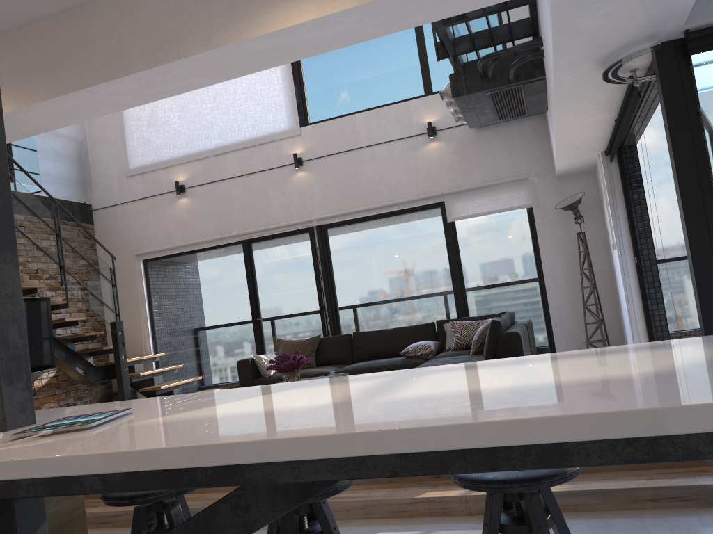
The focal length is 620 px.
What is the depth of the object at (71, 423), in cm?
146.6
